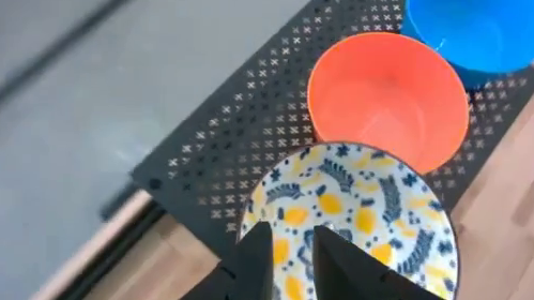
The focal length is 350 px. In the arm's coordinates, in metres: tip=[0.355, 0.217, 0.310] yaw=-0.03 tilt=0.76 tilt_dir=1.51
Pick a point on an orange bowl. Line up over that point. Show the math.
Orange bowl: pixel (386, 95)
Where the gripper would land: (278, 282)
Offset right in the picture ≈ 0.097 m
Offset up in the picture ≈ 0.156 m
Picture right, in the arm's axes = (cos(yaw), sin(yaw)) = (cos(-0.03), sin(-0.03)) = (1.000, -0.030)
Picture up, in the arm's axes = (-sin(yaw), cos(yaw)) = (0.030, 1.000)
Move = offset right × picture right + offset up × picture up = 0.097 × (1.000, -0.030) + 0.156 × (0.030, 1.000) = (0.102, 0.153) m
Goal = tip + move = (0.355, 0.217) + (0.102, 0.153) = (0.457, 0.370) m
Distance to move = √(0.102² + 0.153²) = 0.184 m
Already lined up (within 0.02 m)? 0.184 ≥ 0.02, so no
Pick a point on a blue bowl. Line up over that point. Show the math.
Blue bowl: pixel (484, 21)
Where the gripper would land: (278, 282)
Offset right in the picture ≈ 0.194 m
Offset up in the picture ≈ 0.229 m
Picture right, in the arm's axes = (cos(yaw), sin(yaw)) = (cos(-0.03), sin(-0.03)) = (1.000, -0.030)
Picture up, in the arm's axes = (-sin(yaw), cos(yaw)) = (0.030, 1.000)
Move = offset right × picture right + offset up × picture up = 0.194 × (1.000, -0.030) + 0.229 × (0.030, 1.000) = (0.201, 0.223) m
Goal = tip + move = (0.355, 0.217) + (0.201, 0.223) = (0.556, 0.440) m
Distance to move = √(0.201² + 0.223²) = 0.300 m
Already lined up (within 0.02 m)? 0.300 ≥ 0.02, so no
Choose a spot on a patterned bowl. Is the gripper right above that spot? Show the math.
Patterned bowl: pixel (341, 186)
Where the gripper would land: (278, 282)
Offset right in the picture ≈ 0.041 m
Offset up in the picture ≈ 0.058 m
Picture right, in the arm's axes = (cos(yaw), sin(yaw)) = (cos(-0.03), sin(-0.03)) = (1.000, -0.030)
Picture up, in the arm's axes = (-sin(yaw), cos(yaw)) = (0.030, 1.000)
Move = offset right × picture right + offset up × picture up = 0.041 × (1.000, -0.030) + 0.058 × (0.030, 1.000) = (0.043, 0.057) m
Goal = tip + move = (0.355, 0.217) + (0.043, 0.057) = (0.398, 0.274) m
Distance to move = √(0.043² + 0.057²) = 0.071 m
Lined up (within 0.02 m)? 0.071 ≥ 0.02, so no
